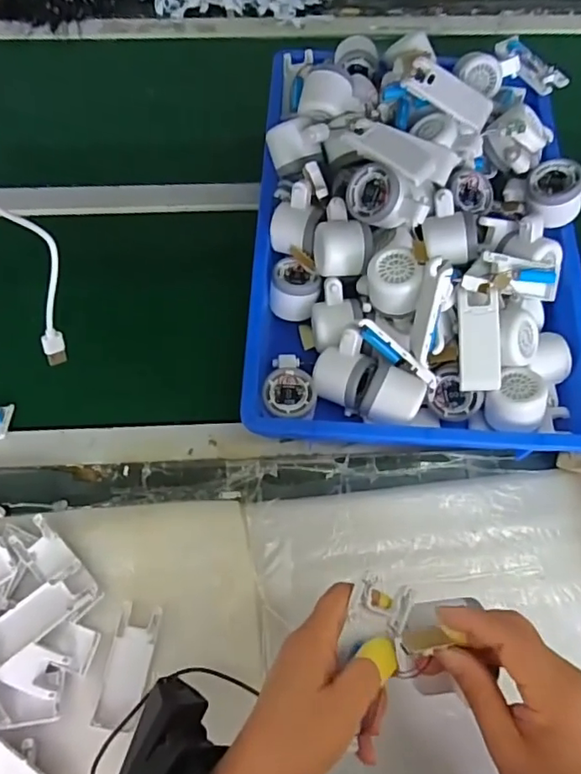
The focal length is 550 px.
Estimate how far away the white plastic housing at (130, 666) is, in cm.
50.2
